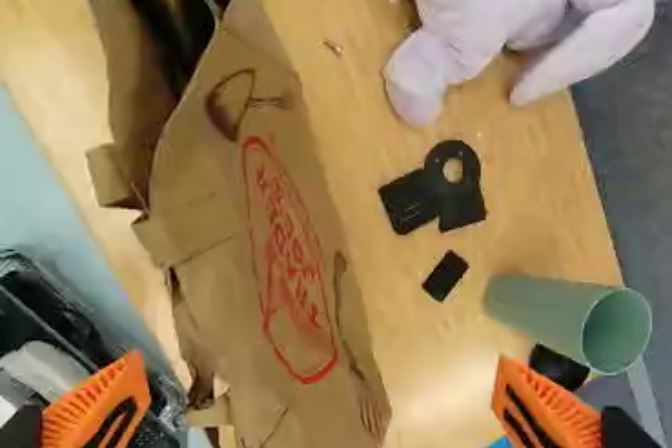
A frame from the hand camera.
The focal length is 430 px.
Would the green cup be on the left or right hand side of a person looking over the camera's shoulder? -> right
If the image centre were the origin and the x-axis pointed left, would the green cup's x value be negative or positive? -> negative
